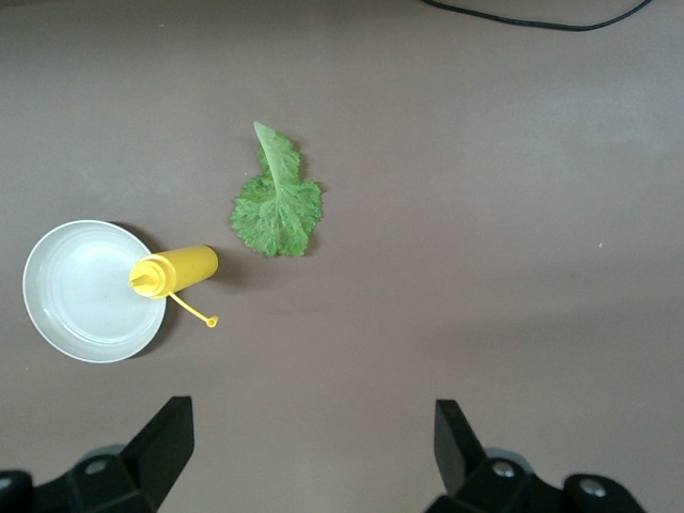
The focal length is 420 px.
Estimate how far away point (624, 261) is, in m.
0.54
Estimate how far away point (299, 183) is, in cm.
54.6
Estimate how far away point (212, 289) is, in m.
0.57
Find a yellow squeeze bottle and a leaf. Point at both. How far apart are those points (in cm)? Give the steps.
Yellow squeeze bottle: pixel (160, 275), depth ≈ 41.8 cm
Leaf: pixel (276, 213), depth ≈ 54.1 cm
Difference across the image ≈ 12.3 cm
Depth difference = 54.1 − 41.8 = 12.3 cm
Total distance = √(difference across the image² + depth difference²) = √(12.3² + 12.3²) = 17.4 cm
